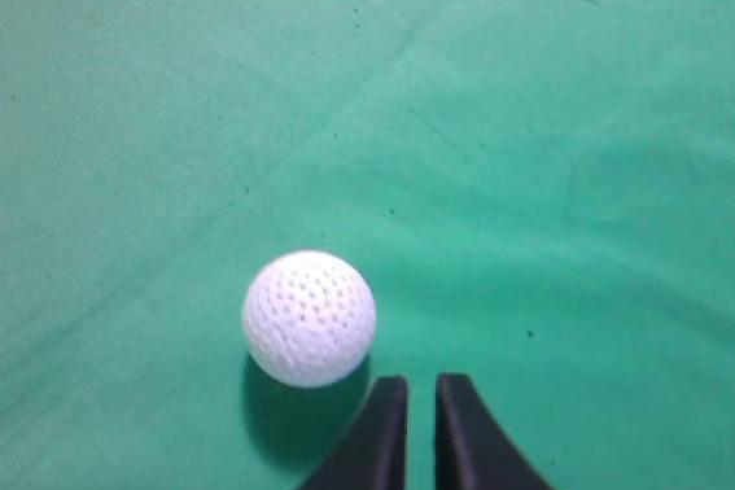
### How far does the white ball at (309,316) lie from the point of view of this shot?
Roughly 17.2 cm from the viewpoint.

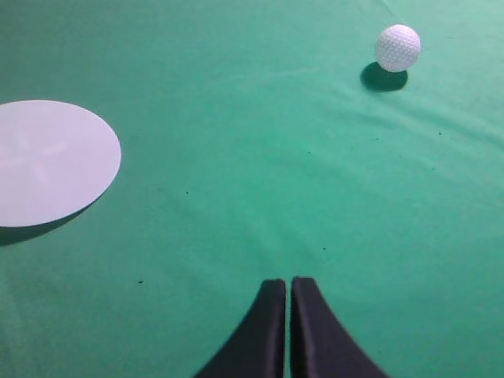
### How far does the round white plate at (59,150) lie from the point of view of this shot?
Roughly 32.0 cm from the viewpoint.

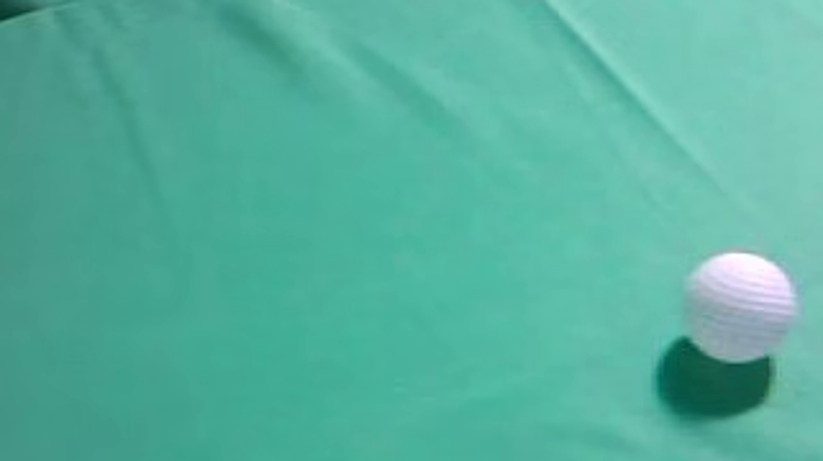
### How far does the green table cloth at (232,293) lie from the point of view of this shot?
Roughly 52.1 cm from the viewpoint.

